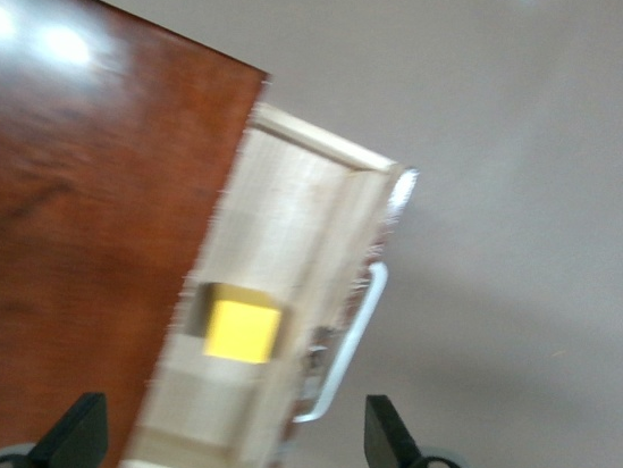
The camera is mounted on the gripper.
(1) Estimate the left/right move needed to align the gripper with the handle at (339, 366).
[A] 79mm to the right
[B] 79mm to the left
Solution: A
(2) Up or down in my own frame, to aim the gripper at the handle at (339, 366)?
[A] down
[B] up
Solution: A
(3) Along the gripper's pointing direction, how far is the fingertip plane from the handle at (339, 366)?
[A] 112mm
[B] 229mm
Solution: B
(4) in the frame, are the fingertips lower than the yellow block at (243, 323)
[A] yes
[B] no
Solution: A
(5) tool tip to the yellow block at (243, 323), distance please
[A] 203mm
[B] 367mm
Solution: A
